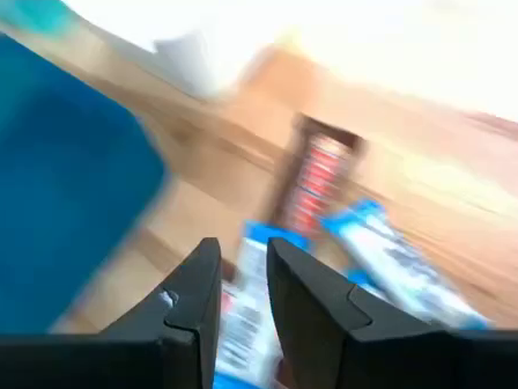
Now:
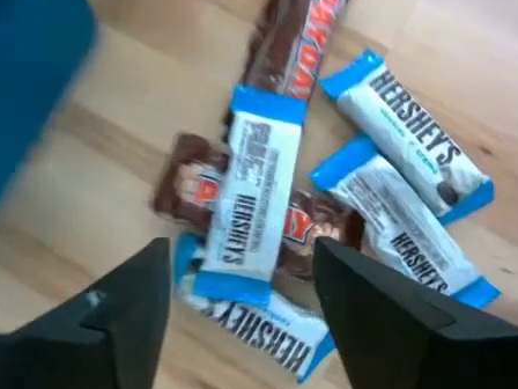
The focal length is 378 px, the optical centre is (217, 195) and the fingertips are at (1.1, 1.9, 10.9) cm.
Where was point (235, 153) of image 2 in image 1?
[244, 272]
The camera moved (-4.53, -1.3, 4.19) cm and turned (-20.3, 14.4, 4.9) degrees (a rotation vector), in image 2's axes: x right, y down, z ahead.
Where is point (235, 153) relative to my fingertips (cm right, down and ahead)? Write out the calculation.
Match in image 1: (244, 272)
Lens distortion: small
Without the rotation = (244, 272) rotated by (20.3, -14.4, -4.9) degrees = (148, 138)
Parallax in x = 148 - 235 = -87 px
Pixels from centre = 148 - 217 = -69 px
Depth = (focal length · move right - pixels from centre · move ahead) / parallax = (378 · (-4.53) - (-69) · 4.19) / (-87) = (-1712.34 - (-289.11)) / (-87) = -1423.23 / (-87) = 16.4 cm
Right of the camera = (x - centre x) · depth / focal length = (235 - 217) · 16.4 / 378 = 0.8 cm
Down from the camera = (y - centre y) · depth / focal length = (153 - 195) · 16.4 / 378 = -1.8 cm
From the fingertips = (right, down, depth) - fingertips = (0.8, -1.8, 16.4) - (1.1, 1.9, 10.9) = (-0.3, -3.7, 5.5) cm
Is that point where the fingertips would close? no
